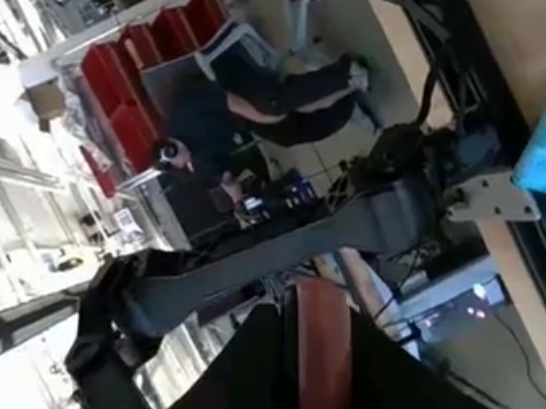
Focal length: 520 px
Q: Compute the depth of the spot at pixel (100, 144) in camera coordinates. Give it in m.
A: about 4.242 metres
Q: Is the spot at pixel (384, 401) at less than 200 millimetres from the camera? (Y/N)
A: Y
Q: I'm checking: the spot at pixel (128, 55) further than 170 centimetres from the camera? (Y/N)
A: Y
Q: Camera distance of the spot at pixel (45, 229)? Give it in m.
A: about 5.118 metres
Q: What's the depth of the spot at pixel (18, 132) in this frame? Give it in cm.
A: about 510.3 centimetres
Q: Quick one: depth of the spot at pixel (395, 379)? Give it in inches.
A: about 2.8 inches
